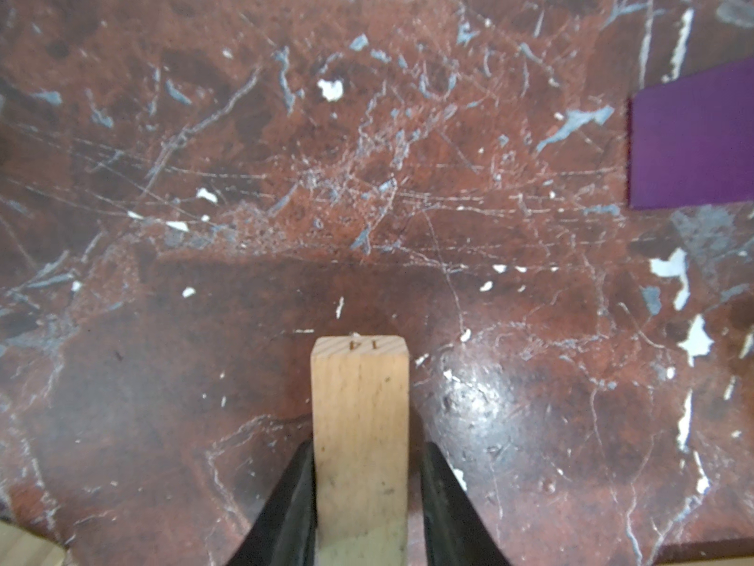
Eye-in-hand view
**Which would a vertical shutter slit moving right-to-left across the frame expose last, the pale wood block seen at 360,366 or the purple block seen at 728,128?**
the pale wood block

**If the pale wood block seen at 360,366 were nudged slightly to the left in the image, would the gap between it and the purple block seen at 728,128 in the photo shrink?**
no

